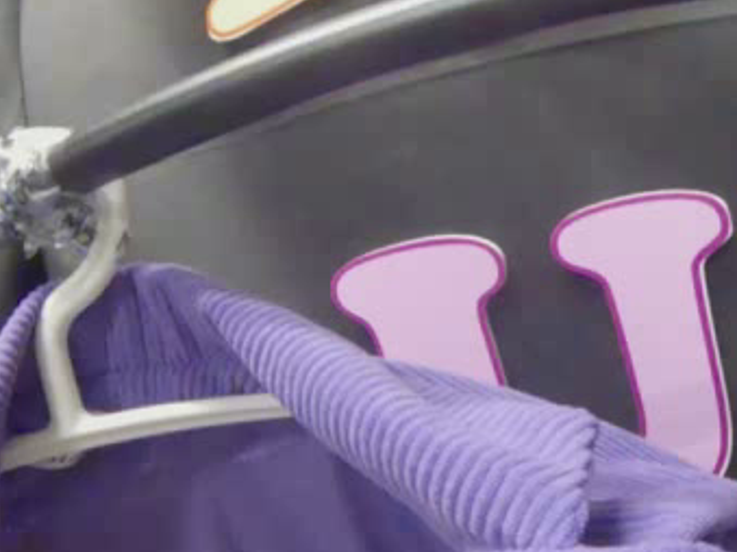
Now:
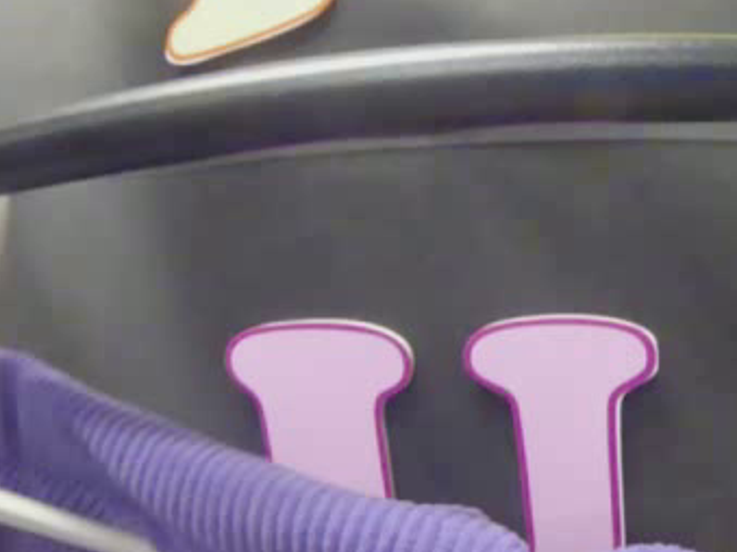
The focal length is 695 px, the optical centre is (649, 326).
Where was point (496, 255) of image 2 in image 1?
[564, 151]
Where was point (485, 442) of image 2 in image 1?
[584, 324]
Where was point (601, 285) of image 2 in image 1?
[666, 162]
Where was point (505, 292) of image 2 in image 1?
[578, 183]
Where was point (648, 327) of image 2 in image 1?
[718, 192]
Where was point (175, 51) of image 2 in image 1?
[216, 29]
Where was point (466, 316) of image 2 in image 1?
[546, 211]
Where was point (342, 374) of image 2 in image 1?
[443, 288]
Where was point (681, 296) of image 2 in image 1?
out of view
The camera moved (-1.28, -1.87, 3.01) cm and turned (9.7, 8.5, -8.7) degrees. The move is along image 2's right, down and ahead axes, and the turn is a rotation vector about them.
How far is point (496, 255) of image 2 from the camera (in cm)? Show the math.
Same point in image 1: (564, 151)
Lens distortion: too large to triangulate
Depth: about 45.0 cm
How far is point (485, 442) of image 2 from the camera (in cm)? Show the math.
Same point in image 1: (584, 324)
Lens distortion: too large to triangulate
Depth: about 45.5 cm
